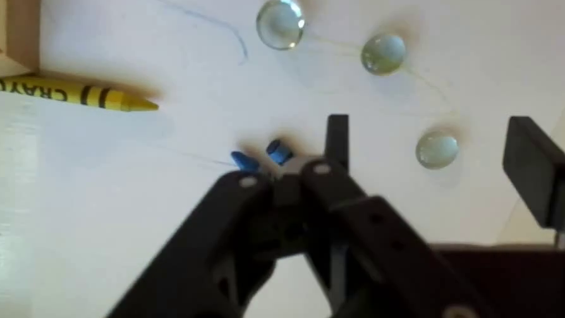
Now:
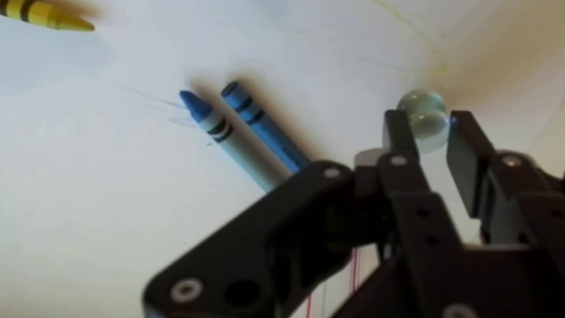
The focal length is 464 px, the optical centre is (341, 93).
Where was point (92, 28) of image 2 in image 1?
[156, 107]
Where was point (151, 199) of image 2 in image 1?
hidden
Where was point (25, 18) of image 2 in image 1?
[102, 105]
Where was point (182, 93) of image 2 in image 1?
[233, 154]
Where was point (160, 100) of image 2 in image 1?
[214, 161]
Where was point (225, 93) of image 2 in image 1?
[270, 151]
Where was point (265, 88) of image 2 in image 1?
[303, 143]
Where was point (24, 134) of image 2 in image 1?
[96, 201]
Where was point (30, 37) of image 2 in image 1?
[104, 120]
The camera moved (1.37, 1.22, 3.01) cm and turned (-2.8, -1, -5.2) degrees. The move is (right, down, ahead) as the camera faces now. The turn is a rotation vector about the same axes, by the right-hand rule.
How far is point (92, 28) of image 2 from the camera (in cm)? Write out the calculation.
Same point in image 1: (156, 107)
Lens distortion: small
Without the rotation = (156, 107) rotated by (2.8, 1, 5.2) degrees = (166, 68)
Shift in x = 166 - 92 = 74 px
Pixels from centre = 166 - 341 = -175 px
Depth = (focal length * move right - pixels from centre * move ahead) / shift = (464 * 1.37 - (-175) * 3.01) / 74 = (635.68 - (-526.75)) / 74 = 1162.43 / 74 = 15.7 cm
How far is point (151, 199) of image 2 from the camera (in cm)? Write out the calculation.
Same point in image 1: hidden, so can't triangulate
Depth: about 19.6 cm
